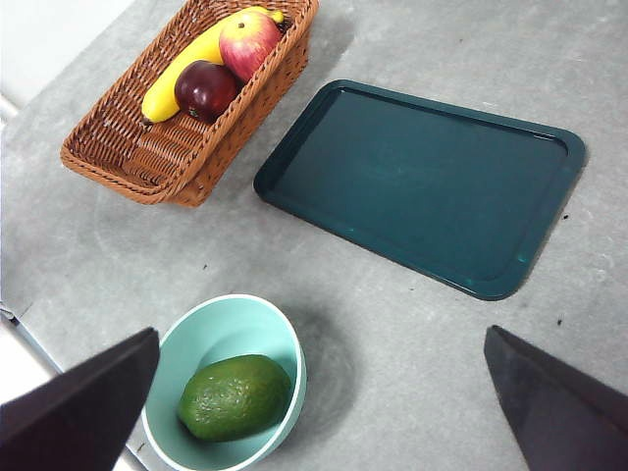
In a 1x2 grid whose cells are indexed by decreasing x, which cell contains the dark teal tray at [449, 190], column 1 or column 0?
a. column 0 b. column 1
a

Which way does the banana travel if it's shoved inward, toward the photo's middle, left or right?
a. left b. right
b

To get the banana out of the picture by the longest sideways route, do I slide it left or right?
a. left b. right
b

